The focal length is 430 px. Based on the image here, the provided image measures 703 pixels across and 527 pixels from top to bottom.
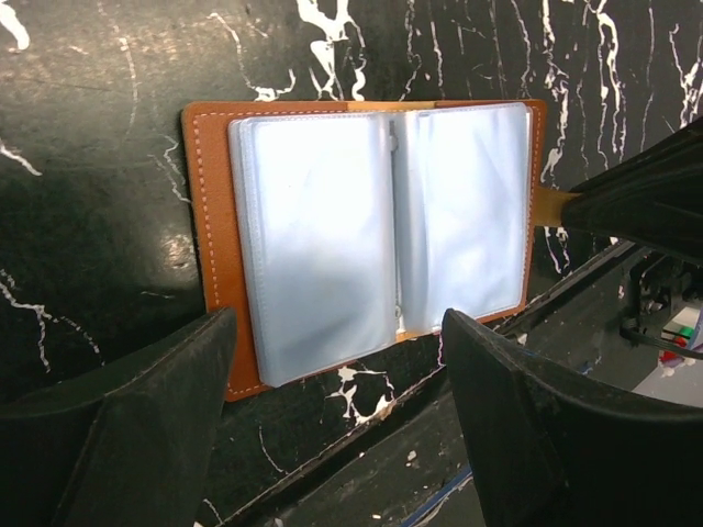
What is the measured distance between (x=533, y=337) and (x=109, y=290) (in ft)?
0.791

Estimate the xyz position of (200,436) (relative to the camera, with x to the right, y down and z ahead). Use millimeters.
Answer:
(-38, 45, 113)

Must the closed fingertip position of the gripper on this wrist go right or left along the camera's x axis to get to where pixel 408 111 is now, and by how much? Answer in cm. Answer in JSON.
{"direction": "right", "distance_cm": 2.6}

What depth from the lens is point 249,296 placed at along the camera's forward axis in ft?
0.490

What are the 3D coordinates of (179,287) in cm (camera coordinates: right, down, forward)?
(-5.5, 0.7, 14.3)

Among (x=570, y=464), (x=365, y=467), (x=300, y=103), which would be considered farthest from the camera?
(x=365, y=467)

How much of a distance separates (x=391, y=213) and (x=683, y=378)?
43.6cm

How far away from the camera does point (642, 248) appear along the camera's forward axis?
1.065 feet

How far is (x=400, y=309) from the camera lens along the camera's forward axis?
0.607ft

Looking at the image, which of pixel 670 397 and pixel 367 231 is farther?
pixel 670 397

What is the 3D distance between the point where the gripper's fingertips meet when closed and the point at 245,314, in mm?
33

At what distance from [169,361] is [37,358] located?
61 millimetres

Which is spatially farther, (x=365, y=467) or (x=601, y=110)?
(x=601, y=110)

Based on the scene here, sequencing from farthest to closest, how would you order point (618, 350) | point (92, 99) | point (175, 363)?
point (618, 350) > point (92, 99) > point (175, 363)

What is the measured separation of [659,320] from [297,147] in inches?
14.14

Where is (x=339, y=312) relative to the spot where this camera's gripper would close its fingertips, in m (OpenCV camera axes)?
(0.001, -0.001, 0.018)

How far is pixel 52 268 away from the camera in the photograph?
0.123m

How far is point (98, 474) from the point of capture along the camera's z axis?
0.065 metres

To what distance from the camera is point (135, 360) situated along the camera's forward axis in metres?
0.094

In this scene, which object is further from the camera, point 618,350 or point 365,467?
point 618,350

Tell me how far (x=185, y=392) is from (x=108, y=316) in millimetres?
50

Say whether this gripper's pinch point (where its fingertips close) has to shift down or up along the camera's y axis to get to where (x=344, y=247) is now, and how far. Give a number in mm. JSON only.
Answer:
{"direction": "up", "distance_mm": 25}

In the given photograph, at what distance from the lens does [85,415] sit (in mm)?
62

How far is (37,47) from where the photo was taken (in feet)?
0.363

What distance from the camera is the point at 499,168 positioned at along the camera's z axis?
183mm

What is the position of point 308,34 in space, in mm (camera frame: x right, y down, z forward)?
(-12, -81, 148)

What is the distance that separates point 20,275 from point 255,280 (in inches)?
2.62
